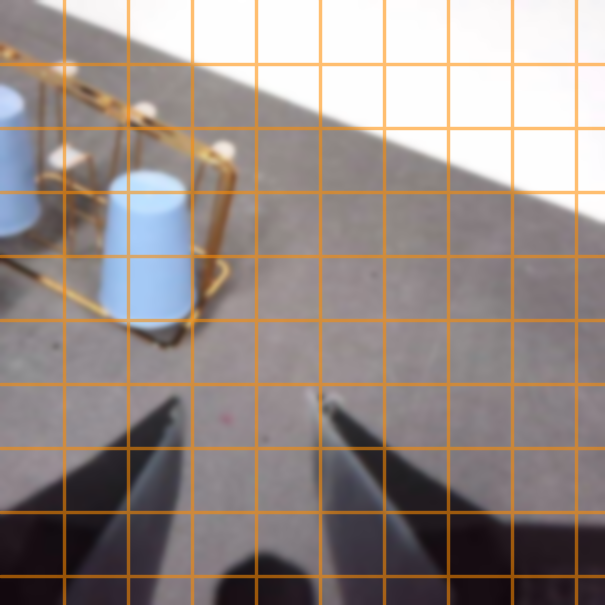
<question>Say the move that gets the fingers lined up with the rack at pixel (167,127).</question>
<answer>7cm to the left; 4cm up</answer>
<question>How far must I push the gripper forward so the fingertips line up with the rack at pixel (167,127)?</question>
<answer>Around 32cm</answer>
